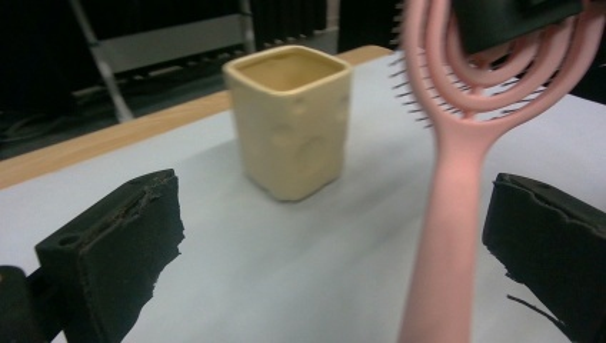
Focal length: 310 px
<question>Estimate how far from the lens pixel (202, 95) is.
(A) 96.9 cm (B) 325.1 cm (C) 595.7 cm (D) 177.5 cm</question>
<answer>(D)</answer>
<question>How much distance separates the camera from pixel (513, 96)?
(A) 7.5 cm (B) 12.7 cm</question>
<answer>(B)</answer>
<question>farther from camera: pixel (85, 66) or pixel (40, 222)?
(A) pixel (85, 66) (B) pixel (40, 222)</question>
<answer>(A)</answer>
<question>Distance of pixel (510, 313) from the lens?
(A) 12.0 cm (B) 20.6 cm</question>
<answer>(B)</answer>
<question>Find the depth of pixel (189, 105).
(A) 47.1 cm (B) 22.6 cm</question>
<answer>(A)</answer>
<question>Could you work out the distance between pixel (85, 66) and pixel (409, 23)?
(A) 540.3 cm (B) 167.4 cm (C) 300.7 cm (D) 970.8 cm</question>
<answer>(B)</answer>
<question>i need the depth for pixel (409, 23)
(A) 21.4 cm (B) 12.3 cm</question>
<answer>(B)</answer>
<question>How far do you reckon pixel (189, 105) is from pixel (40, 222)?
(A) 41.0 cm (B) 25.3 cm (C) 15.6 cm</question>
<answer>(B)</answer>
